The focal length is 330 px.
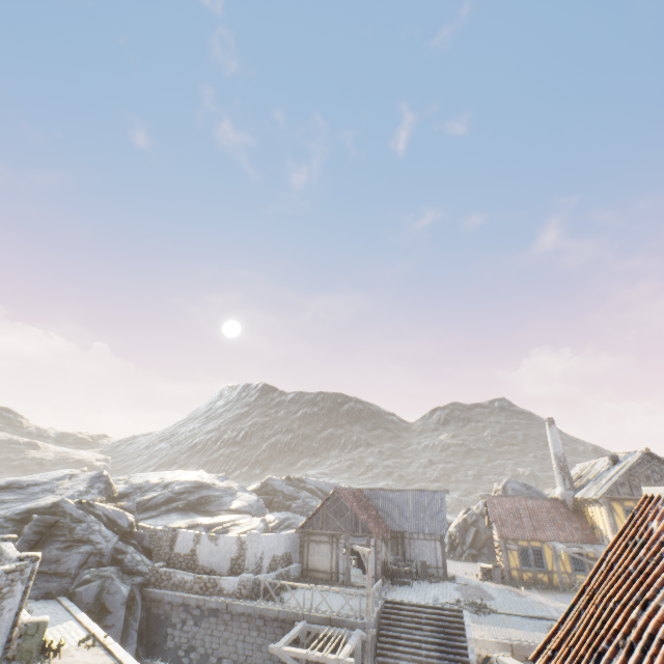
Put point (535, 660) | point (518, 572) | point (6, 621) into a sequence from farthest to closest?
point (518, 572) → point (6, 621) → point (535, 660)

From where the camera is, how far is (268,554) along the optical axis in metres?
21.5

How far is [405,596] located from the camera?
809 inches

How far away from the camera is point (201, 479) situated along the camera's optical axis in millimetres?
36188

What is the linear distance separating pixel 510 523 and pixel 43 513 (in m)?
32.7

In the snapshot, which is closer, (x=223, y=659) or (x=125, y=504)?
(x=223, y=659)

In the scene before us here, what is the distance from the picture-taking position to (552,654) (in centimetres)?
602

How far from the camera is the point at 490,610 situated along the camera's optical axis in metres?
18.0

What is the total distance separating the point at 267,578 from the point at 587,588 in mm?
19273

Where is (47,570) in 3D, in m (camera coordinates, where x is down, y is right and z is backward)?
(13.40, -16.03, -18.69)

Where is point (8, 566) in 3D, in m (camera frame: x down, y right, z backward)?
(8.20, -11.27, -11.58)

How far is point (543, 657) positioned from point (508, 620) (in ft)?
49.4

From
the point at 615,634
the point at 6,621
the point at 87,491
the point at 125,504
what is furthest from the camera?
the point at 125,504

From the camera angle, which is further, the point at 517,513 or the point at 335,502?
the point at 517,513

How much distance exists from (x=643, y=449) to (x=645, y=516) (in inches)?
840

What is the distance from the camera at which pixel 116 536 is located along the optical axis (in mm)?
21312

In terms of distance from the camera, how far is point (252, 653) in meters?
17.0

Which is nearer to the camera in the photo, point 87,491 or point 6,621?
point 6,621

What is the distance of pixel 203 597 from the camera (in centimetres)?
1903

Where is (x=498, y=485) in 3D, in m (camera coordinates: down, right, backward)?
(16.41, 17.85, -35.59)

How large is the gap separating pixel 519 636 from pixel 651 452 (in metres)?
15.2

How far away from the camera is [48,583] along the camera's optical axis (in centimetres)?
1822

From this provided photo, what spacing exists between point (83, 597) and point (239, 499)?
60.8 feet
